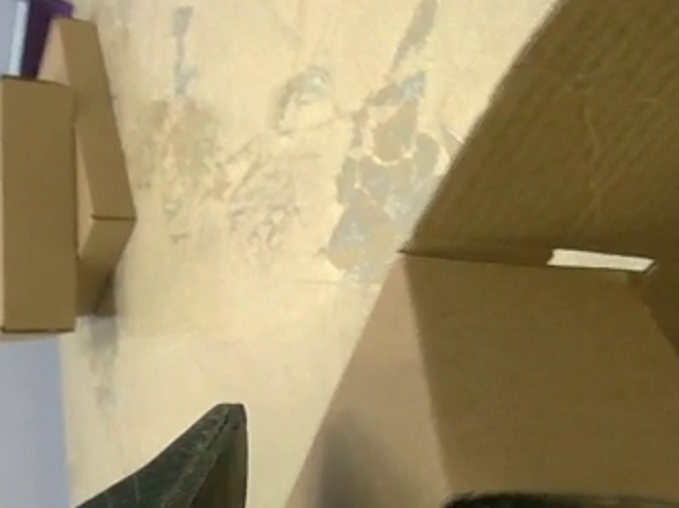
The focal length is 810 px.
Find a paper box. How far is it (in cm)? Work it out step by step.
Pixel: (74, 62)
Edges: (68, 19), (109, 279)
Span in pixels = sqrt((109 - 68)**2 + (279 - 19)**2) = 263 px
Real span ~ 21.4 cm
Depth = focal length * real span / span in pixels = 810 * 21.4 / 263 = 65.9 cm
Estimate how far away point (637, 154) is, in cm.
13.6
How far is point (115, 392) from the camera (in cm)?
61.0
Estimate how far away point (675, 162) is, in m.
0.140
